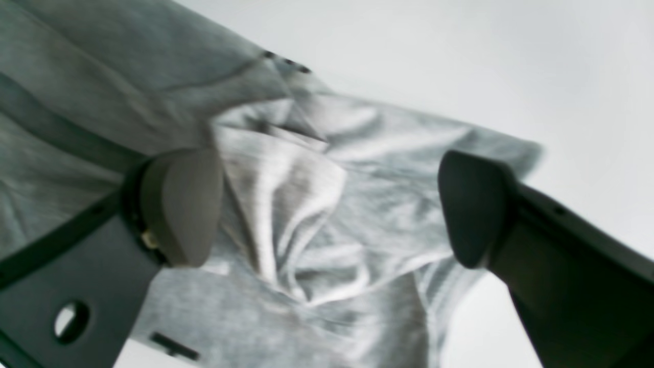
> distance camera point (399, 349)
I'd say 20 cm.
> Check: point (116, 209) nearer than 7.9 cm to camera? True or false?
true
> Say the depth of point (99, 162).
17 cm from the camera.
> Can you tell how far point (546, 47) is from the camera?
Approximately 21 cm.
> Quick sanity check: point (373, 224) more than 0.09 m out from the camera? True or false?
true
